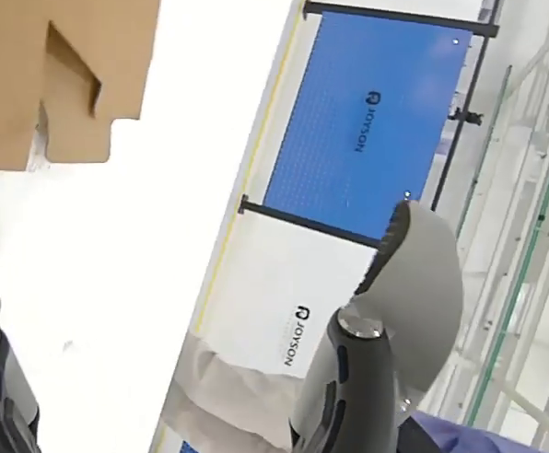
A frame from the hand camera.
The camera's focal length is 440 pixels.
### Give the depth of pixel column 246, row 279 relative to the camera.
294.9 cm

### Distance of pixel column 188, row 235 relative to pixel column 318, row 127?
253.6 cm

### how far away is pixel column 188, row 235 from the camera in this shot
38.3 cm

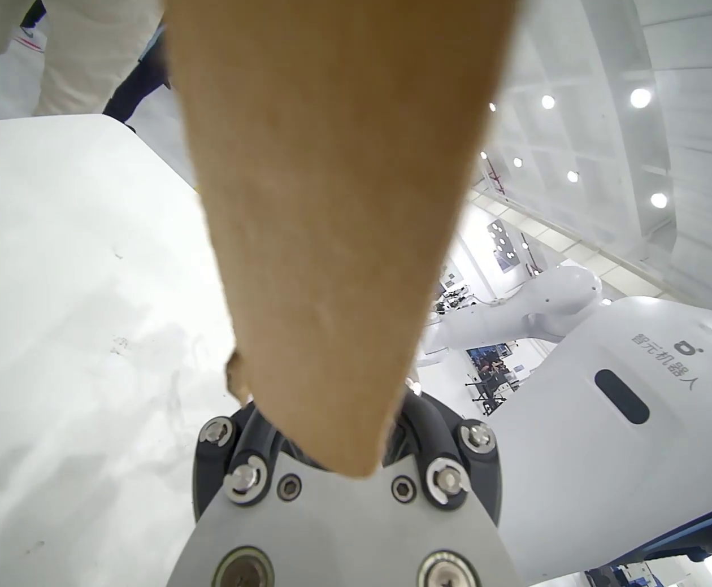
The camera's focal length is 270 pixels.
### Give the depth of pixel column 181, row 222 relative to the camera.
48.9 cm

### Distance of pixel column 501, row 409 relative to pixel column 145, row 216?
64.8 cm

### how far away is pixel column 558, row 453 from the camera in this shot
31.1 cm

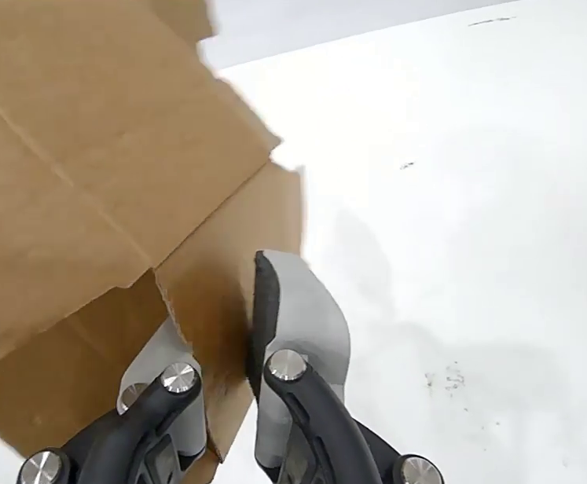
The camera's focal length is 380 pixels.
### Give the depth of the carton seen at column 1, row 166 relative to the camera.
8.0 cm

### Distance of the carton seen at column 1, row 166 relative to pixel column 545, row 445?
29.9 cm

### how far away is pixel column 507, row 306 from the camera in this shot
26.3 cm

